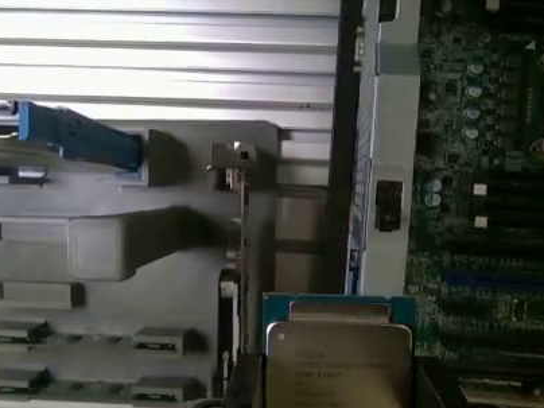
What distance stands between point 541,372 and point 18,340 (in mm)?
361

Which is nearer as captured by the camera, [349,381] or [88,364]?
[349,381]

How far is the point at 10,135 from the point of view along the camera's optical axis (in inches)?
9.21

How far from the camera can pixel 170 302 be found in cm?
38.1

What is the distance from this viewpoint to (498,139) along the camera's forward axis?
1.114 feet

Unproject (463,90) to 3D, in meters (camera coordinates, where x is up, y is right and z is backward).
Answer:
(0.074, 0.126, -0.345)

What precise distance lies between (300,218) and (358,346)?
0.241 meters

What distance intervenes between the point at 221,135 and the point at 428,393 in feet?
0.917

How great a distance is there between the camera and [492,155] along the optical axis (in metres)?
0.344

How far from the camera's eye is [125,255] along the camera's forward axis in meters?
0.243

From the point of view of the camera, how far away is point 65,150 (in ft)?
0.822

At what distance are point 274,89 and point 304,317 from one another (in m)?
0.264

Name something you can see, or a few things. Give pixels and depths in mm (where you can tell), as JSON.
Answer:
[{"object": "grey holder", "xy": [108, 284]}, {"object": "cpu", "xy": [337, 392], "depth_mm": 134}]

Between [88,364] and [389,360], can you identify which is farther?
[88,364]

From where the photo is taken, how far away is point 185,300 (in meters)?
0.379

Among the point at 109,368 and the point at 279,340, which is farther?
the point at 109,368

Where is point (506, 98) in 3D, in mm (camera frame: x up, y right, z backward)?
(68, 152, -338)

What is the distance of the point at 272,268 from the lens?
375mm
